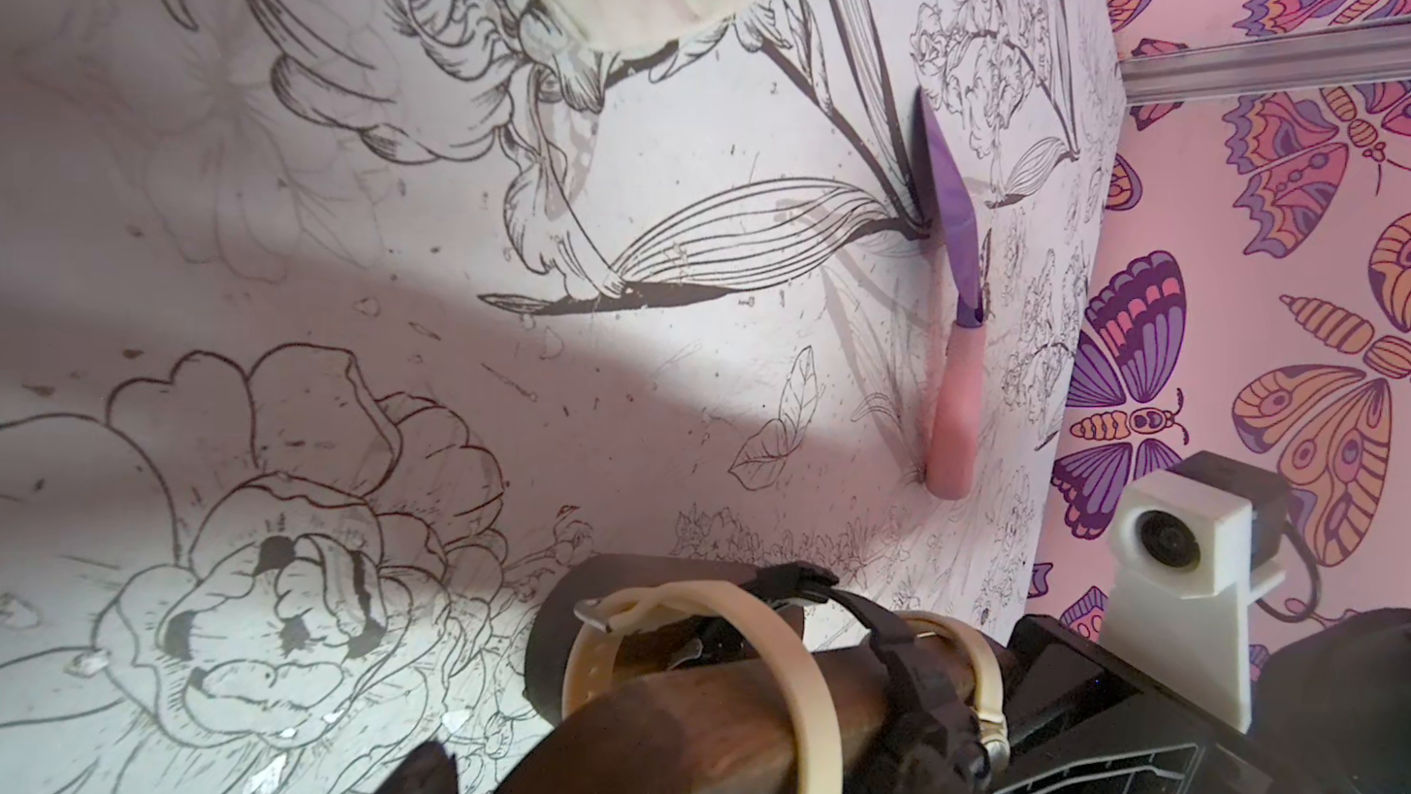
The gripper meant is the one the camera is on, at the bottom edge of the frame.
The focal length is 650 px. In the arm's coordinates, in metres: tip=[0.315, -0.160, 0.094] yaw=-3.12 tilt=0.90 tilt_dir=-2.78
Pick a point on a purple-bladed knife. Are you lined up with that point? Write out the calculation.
Purple-bladed knife: pixel (954, 212)
Spot straight below the gripper: (663, 769)
Error right in the image ≈ 0.267 m
Error up in the image ≈ 0.093 m
Image right, in the arm's axes = (cos(yaw), sin(yaw)) = (cos(-3.12), sin(-3.12)) = (-1.000, -0.022)
Image up, in the arm's axes = (-sin(yaw), cos(yaw)) = (0.022, -1.000)
Move = error right · image right + error up · image up = 0.267 · (-1.000, -0.022) + 0.093 · (0.022, -1.000) = (-0.265, -0.099) m
Target = tip + move = (0.315, -0.160) + (-0.265, -0.099) = (0.050, -0.259) m
Length of the move = √((-0.265)² + (-0.099)²) = 0.283 m
Lined up (within 0.02 m)? 0.283 ≥ 0.02, so no
